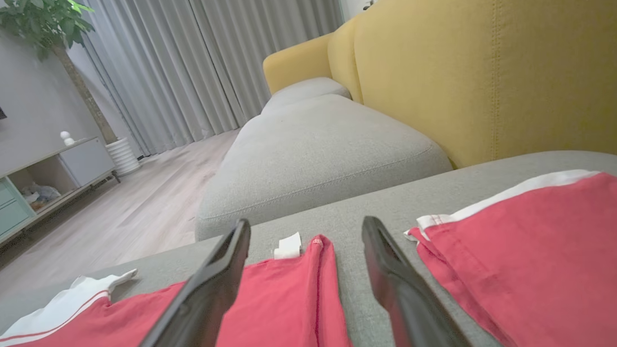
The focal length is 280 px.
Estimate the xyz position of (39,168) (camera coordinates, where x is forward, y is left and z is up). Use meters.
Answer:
(2.180, 2.212, 0.047)

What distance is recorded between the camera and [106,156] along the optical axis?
8.626 feet

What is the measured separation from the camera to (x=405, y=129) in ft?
2.152

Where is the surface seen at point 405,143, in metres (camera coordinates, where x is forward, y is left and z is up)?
(0.586, -0.200, 0.060)

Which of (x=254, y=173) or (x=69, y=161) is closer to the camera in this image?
(x=254, y=173)

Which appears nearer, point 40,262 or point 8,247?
point 40,262

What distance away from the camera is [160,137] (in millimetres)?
3665

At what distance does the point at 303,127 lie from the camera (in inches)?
33.99

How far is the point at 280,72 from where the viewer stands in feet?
8.866

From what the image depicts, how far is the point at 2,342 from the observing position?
0.903ft

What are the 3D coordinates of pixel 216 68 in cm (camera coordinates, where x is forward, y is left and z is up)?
(342.9, 109.9, 124.8)

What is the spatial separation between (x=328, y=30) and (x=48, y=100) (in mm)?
2950

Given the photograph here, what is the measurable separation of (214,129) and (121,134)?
3.731 feet

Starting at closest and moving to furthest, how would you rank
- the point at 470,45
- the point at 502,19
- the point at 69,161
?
the point at 502,19 → the point at 470,45 → the point at 69,161

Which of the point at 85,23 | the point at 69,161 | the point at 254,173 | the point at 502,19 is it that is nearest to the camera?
the point at 502,19

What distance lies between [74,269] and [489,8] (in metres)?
1.787

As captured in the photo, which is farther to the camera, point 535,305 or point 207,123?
point 207,123

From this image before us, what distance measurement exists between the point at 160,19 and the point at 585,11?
3815mm

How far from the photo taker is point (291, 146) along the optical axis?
0.703 meters

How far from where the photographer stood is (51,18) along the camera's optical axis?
2.443m

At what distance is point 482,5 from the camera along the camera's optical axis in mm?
432

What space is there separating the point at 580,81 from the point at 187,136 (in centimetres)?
383.5

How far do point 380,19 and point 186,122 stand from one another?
3250mm
